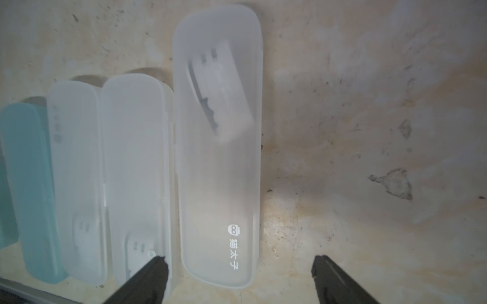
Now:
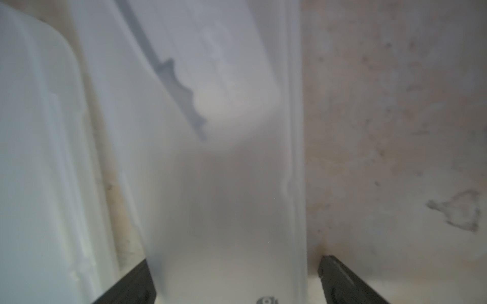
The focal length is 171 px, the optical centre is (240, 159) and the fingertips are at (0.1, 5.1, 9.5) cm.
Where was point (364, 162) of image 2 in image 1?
[321, 148]
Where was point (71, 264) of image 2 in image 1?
[159, 197]
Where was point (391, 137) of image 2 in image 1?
[336, 133]
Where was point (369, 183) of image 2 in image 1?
[326, 162]
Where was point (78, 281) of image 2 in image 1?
[159, 206]
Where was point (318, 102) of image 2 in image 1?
[290, 114]
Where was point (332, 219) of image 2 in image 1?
[304, 185]
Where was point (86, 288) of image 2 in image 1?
[163, 211]
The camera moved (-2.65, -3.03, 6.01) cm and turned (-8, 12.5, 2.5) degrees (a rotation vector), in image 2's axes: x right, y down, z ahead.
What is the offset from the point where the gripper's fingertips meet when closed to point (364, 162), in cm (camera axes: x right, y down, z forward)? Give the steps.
Match in image 1: (321, 148)
Lens distortion: small
Without the rotation = (321, 148) rotated by (8, -12.5, -2.5) degrees = (279, 123)
Shift in x = 279 − 364 = -85 px
Pixels from centre = 279 − 240 = 39 px
Depth = (focal length × move right − pixels from centre × move ahead) ÷ shift = (171 × (-2.65) − 39 × 6.01) ÷ (-85) = (-453.15 − 234.39) ÷ (-85) = -687.54 ÷ (-85) = 8.1 cm
Right of the camera = (x − centre x) × depth ÷ focal length = (364 − 240) × 8.1 ÷ 171 = 5.9 cm
Down from the camera = (y − centre y) × depth ÷ focal length = (162 − 159) × 8.1 ÷ 171 = 0.1 cm
From the fingertips = (right, down, depth) − fingertips = (5.9, 0.1, 8.1) − (0.1, 5.1, 9.5) = (5.8, -5.0, -1.4) cm
Between the fingers? no
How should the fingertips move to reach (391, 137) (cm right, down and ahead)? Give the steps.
Match in image 1: (336, 133)
Lens distortion: small
Without the rotation = (336, 133) rotated by (8, -12.5, -2.5) degrees = (292, 108)
Shift in x = 292 − 391 = -99 px
Pixels from centre = 292 − 240 = 52 px
Depth = (focal length × move right − pixels from centre × move ahead) ÷ shift = (171 × (-2.65) − 52 × 6.01) ÷ (-99) = (-453.15 − 312.52) ÷ (-99) = -765.67 ÷ (-99) = 7.7 cm
Right of the camera = (x − centre x) × depth ÷ focal length = (391 − 240) × 7.7 ÷ 171 = 6.8 cm
Down from the camera = (y − centre y) × depth ÷ focal length = (137 − 159) × 7.7 ÷ 171 = -1.0 cm
From the fingertips = (right, down, depth) − fingertips = (6.8, -1.0, 7.7) − (0.1, 5.1, 9.5) = (6.7, -6.1, -1.8) cm
Between the fingers? no
